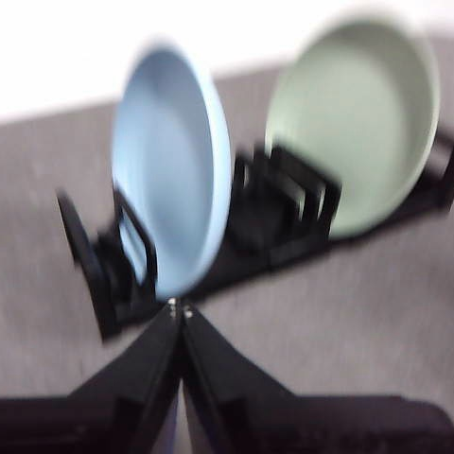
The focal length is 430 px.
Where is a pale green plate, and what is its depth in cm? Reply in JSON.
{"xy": [355, 104], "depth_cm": 43.2}
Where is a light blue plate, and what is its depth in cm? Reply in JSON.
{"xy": [171, 172], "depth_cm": 38.1}
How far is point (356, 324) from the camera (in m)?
0.355
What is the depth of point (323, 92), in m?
0.452
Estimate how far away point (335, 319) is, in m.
0.361
